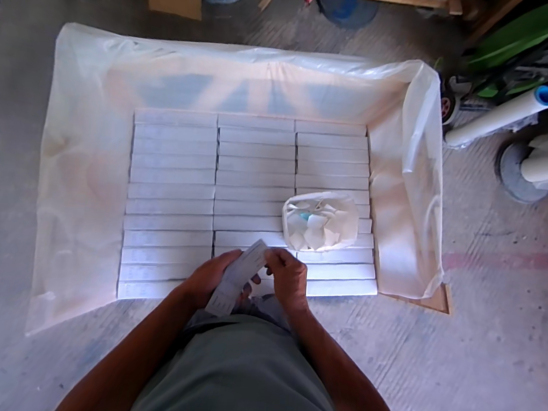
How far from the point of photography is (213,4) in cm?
157.7

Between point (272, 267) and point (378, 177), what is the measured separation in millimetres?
700

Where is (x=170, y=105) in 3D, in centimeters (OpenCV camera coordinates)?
(-39.6, -38.5, 96.5)

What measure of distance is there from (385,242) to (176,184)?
2.742 feet

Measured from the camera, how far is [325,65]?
29.10 inches

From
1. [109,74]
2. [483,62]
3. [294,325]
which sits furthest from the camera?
[483,62]

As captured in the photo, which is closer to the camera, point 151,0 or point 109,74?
point 109,74

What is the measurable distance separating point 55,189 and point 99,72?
0.338 metres

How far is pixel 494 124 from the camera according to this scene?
142.7 cm

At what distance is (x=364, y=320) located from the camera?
4.877ft

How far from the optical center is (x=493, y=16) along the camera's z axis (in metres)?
1.735

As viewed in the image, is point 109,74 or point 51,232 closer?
point 51,232

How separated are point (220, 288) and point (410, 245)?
650 millimetres

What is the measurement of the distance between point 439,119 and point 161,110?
96.5cm

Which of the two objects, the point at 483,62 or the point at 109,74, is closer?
the point at 109,74

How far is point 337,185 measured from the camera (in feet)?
3.495

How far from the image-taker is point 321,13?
1682 mm

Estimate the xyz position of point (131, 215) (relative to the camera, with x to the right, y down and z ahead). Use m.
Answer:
(-0.521, 0.038, 0.917)

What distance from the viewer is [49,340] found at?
127.4 cm

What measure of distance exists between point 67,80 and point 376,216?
107.6cm

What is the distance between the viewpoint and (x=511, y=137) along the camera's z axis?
5.556 ft

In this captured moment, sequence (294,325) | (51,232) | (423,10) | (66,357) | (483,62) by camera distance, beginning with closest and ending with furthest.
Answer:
(294,325)
(51,232)
(66,357)
(483,62)
(423,10)

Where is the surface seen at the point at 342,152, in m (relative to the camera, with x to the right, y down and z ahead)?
(0.292, -0.229, 1.079)
